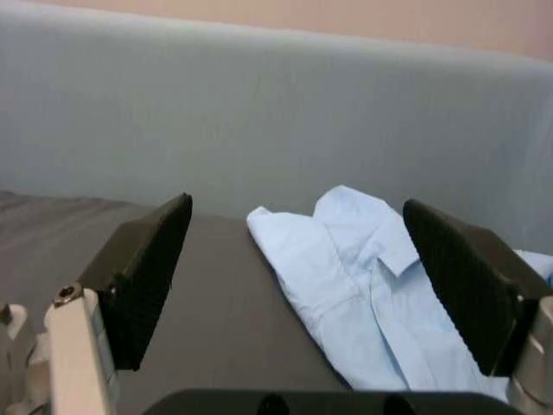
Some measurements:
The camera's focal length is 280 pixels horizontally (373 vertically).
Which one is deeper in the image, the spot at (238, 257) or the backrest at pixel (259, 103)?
The backrest at pixel (259, 103) sits farther back.
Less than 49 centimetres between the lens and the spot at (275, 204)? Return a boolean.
false
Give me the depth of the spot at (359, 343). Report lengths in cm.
36.0 centimetres, roughly.
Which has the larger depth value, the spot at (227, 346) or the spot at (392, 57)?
The spot at (392, 57) sits farther back.
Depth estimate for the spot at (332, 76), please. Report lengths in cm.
Somewhere near 64.0 centimetres.
